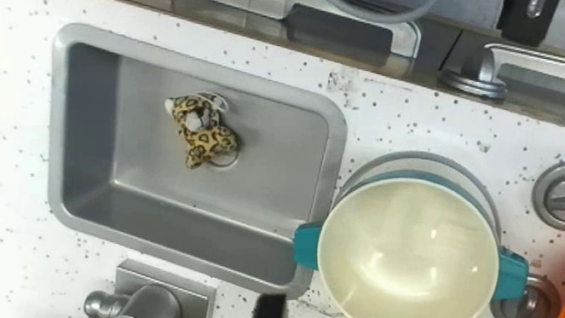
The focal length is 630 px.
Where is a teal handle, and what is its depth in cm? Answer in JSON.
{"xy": [512, 263], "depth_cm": 45.7}
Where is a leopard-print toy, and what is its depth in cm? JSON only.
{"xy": [198, 110], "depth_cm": 58.6}
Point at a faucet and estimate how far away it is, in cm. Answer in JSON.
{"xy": [148, 315], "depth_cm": 55.4}
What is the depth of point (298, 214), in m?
0.584
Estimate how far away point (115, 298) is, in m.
0.589
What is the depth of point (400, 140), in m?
0.479
